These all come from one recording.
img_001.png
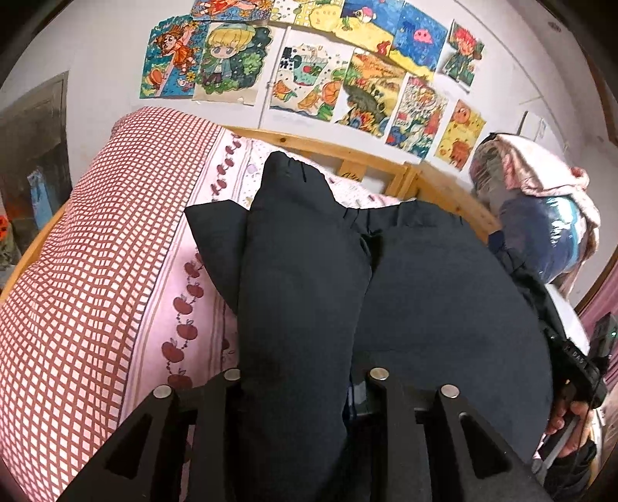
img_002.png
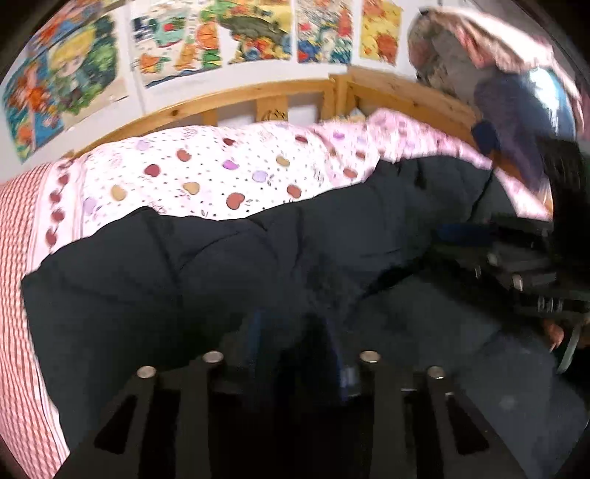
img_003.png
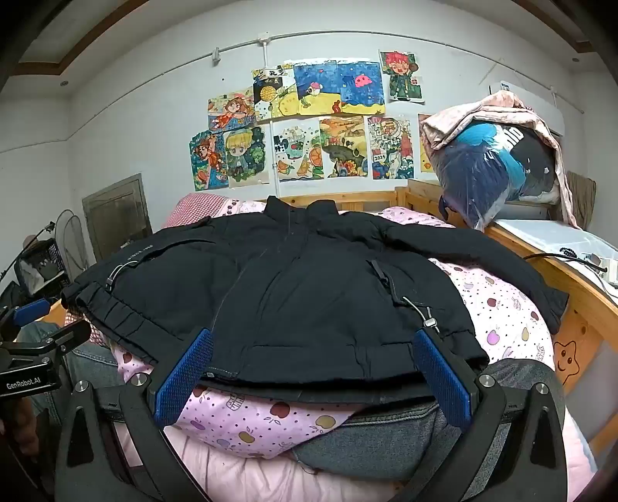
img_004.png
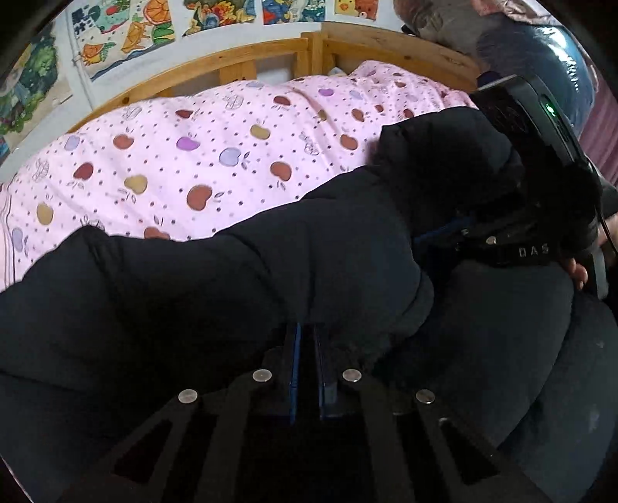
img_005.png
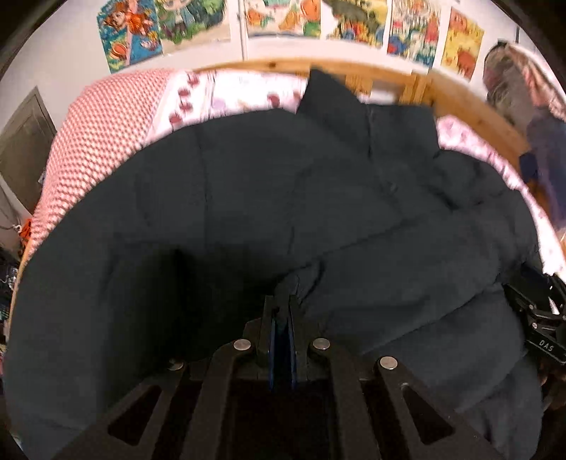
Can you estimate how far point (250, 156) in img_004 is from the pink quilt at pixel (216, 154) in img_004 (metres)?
approx 0.027 meters
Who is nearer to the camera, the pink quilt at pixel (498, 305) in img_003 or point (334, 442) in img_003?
point (334, 442) in img_003
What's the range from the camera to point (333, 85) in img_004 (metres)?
0.231 meters.
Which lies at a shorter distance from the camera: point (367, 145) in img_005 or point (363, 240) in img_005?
Point (363, 240) in img_005 is in front.
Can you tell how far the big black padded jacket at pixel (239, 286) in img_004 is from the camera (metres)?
Close to 0.118 meters.
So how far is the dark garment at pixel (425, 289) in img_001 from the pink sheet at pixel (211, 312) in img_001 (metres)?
The distance is about 0.177 meters.
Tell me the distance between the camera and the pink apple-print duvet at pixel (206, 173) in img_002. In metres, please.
Approximately 0.237 meters.
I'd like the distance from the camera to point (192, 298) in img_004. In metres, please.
Its depth is about 0.110 meters.
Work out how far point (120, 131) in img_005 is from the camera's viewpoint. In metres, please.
Point (120, 131) in img_005 sits about 0.176 meters away.
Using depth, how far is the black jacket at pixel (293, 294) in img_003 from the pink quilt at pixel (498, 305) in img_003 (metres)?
Somewhere around 0.267 meters.
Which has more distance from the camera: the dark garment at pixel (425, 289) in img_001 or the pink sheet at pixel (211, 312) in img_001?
The pink sheet, I'd say.
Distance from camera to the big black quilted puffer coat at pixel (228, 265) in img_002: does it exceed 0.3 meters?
no
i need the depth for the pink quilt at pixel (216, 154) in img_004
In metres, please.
Roughly 0.164 meters from the viewpoint.
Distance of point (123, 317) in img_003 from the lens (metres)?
Roughly 0.217 meters.
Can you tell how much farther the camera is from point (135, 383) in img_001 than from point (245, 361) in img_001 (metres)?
0.036 meters, approximately.
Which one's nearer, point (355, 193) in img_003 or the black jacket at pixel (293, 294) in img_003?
The black jacket at pixel (293, 294) in img_003 is nearer the lens.
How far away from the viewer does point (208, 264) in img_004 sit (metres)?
Looks like 0.115 meters.
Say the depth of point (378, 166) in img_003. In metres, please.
Depth: 1.262 meters.
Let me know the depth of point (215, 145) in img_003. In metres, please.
Maybe 1.255 meters.
